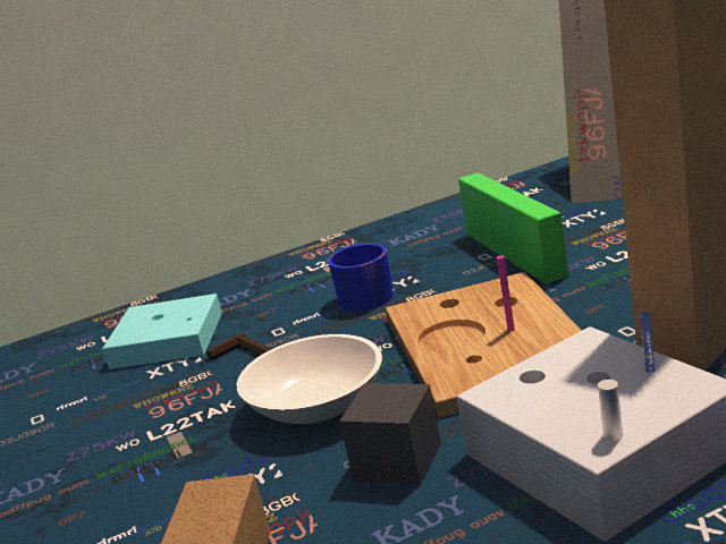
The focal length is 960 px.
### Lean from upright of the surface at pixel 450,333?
90 degrees

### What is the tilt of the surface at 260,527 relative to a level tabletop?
90 degrees

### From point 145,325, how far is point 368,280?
15 centimetres

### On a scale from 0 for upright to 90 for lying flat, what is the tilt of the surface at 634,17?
0 degrees

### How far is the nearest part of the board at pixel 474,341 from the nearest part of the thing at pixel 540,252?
1 centimetre

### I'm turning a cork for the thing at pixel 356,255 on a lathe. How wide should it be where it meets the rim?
4 centimetres

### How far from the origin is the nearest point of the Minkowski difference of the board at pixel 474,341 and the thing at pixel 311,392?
2 centimetres

